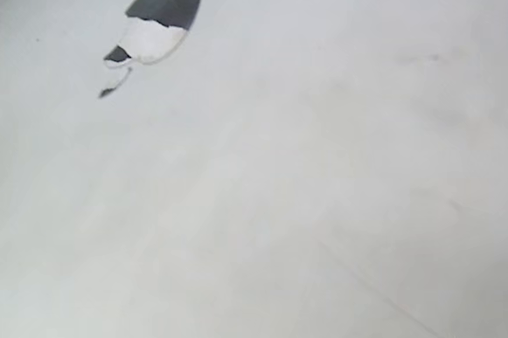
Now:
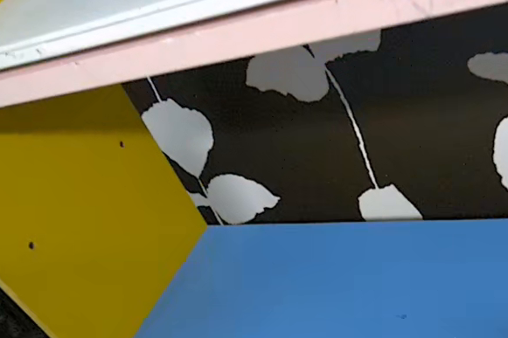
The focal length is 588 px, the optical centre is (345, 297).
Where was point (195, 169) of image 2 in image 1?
hidden
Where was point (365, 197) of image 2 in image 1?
hidden
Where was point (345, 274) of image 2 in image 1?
hidden
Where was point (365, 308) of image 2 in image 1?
out of view
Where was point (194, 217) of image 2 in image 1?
hidden
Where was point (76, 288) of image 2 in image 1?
out of view
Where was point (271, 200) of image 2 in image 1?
hidden
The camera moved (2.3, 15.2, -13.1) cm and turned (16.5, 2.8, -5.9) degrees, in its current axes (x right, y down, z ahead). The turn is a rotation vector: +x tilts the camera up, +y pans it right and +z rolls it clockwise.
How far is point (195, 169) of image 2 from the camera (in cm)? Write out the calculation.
Match in image 1: hidden, so can't triangulate
Estimated depth ≈ 73.9 cm
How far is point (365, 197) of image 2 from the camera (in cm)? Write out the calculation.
Match in image 1: hidden, so can't triangulate
Estimated depth ≈ 67.0 cm
